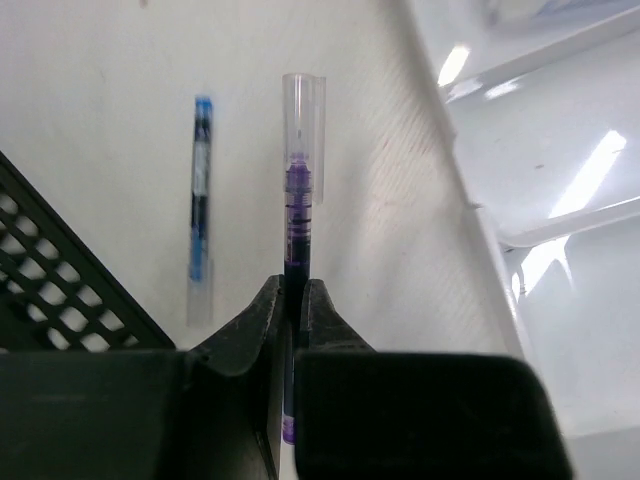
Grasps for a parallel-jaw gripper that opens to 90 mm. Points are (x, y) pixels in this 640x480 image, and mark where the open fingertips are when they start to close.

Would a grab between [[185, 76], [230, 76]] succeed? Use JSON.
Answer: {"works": false, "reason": "misses"}

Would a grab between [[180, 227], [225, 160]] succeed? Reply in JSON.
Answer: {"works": false, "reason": "slips"}

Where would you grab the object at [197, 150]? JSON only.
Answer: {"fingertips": [[180, 191], [224, 194]]}

